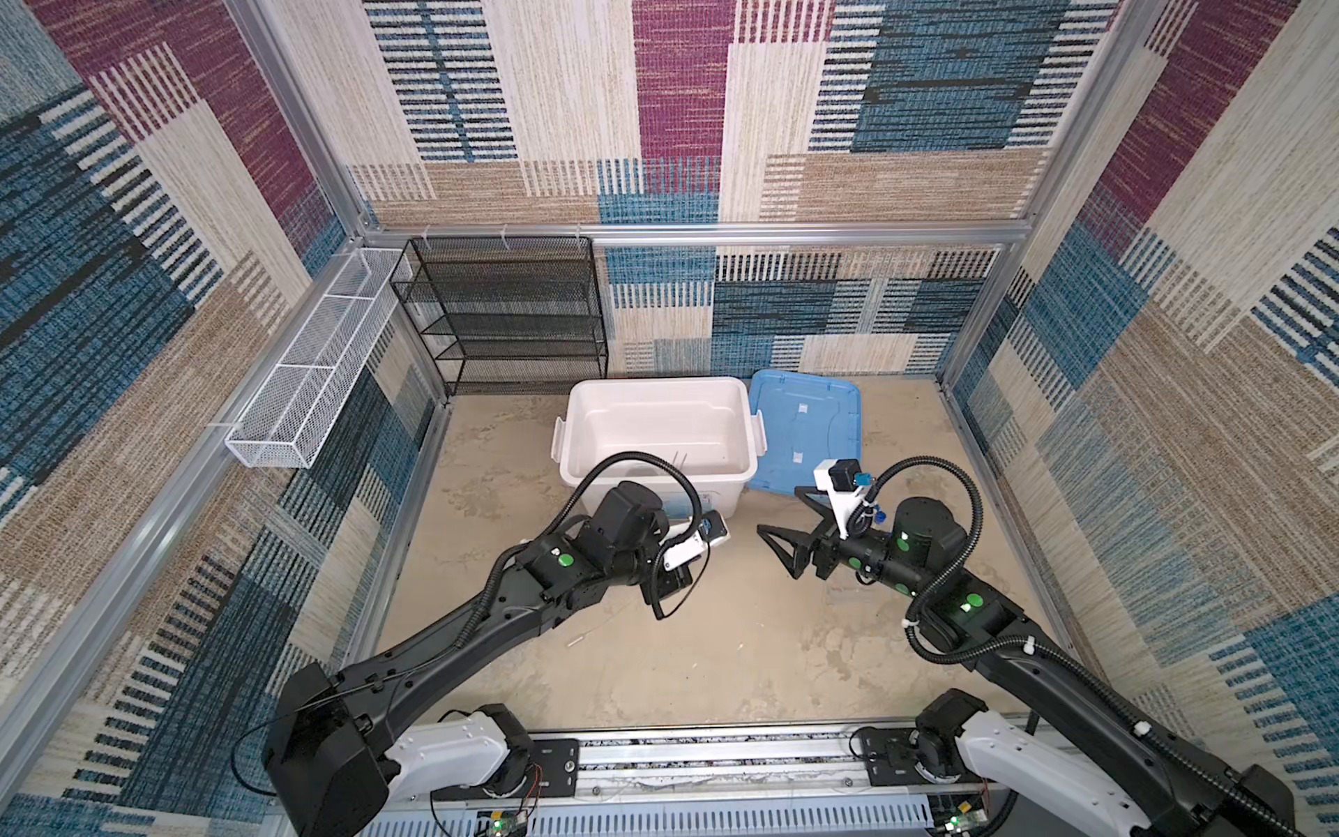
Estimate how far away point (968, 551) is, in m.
0.539
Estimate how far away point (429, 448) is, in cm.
118.3
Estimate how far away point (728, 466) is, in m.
1.071
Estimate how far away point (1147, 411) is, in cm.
74.7
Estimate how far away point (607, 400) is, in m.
1.022
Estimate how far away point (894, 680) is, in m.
0.822
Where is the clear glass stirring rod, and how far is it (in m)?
(580, 638), 0.861 m
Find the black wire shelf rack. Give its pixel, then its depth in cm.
(489, 312), 111.7 cm
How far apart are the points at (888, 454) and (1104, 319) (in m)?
0.426
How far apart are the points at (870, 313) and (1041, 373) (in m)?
0.347
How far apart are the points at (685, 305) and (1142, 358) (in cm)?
76.5
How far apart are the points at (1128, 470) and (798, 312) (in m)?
0.633
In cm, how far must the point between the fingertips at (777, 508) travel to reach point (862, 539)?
12.6
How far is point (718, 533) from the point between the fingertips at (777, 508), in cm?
12.6
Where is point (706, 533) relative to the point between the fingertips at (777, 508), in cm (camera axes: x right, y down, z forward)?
-10.2, 1.9, -8.8
